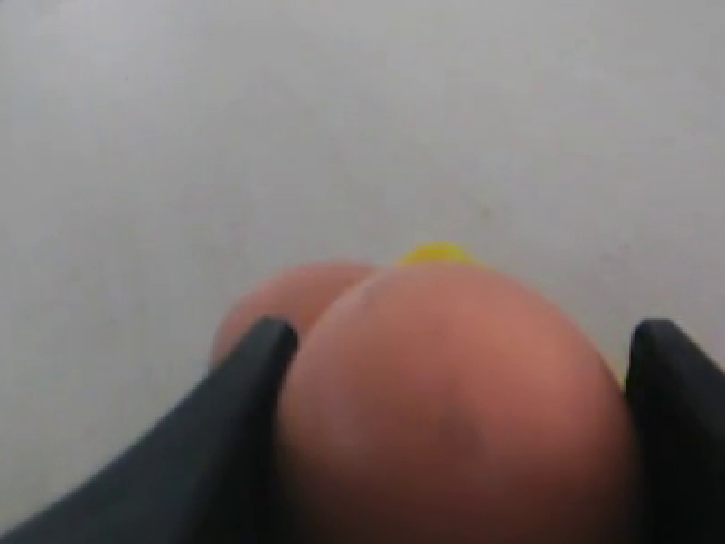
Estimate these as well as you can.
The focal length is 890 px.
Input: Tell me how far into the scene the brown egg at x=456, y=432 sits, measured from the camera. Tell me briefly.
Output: 8.6 cm or so.
